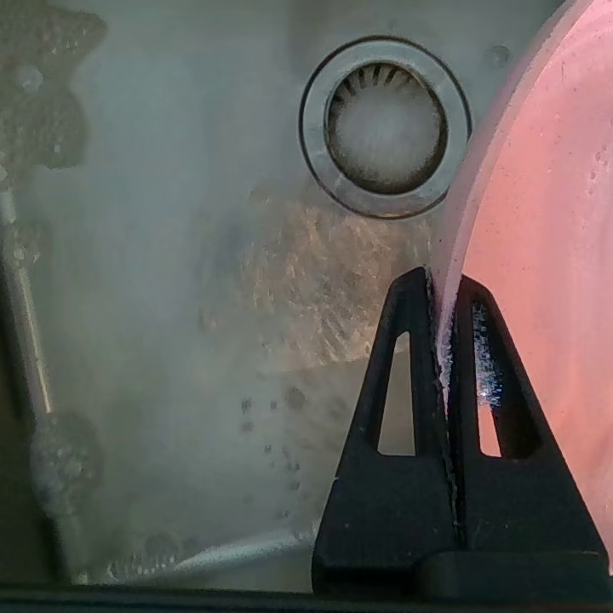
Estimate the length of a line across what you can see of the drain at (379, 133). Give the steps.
Actual size ≈ 11.6 cm
Endpoints: (345, 207), (419, 47)
Size in pixels = sqrt((419 - 345)^2 + (207 - 47)^2) = 176 px
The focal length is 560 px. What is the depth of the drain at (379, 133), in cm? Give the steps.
Depth = focal length * actual size / size in pixels = 560 * 11.6 / 176 = 36.9 cm
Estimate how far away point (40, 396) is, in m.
0.32
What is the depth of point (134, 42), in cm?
31.7
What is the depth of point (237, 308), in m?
0.35
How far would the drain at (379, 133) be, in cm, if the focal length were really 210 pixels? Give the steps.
Depth = focal length * actual size / size in pixels = 210 * 11.6 / 176 = 13.8 cm
